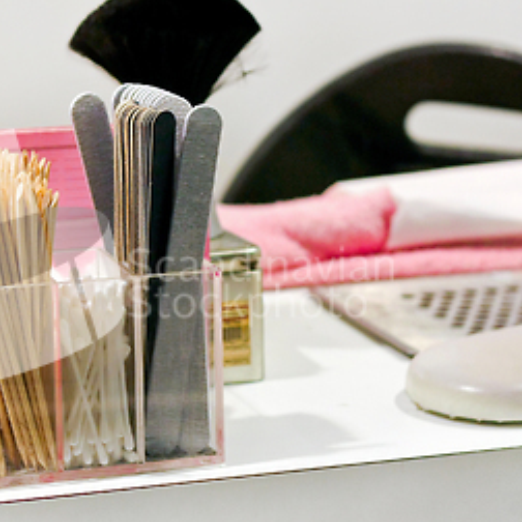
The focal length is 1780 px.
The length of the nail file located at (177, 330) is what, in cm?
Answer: 17.3
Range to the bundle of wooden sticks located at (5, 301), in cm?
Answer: 85.9
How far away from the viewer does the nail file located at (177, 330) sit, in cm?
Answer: 88.9
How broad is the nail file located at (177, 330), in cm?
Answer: 1.9
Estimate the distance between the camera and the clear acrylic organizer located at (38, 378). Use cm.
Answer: 86.8
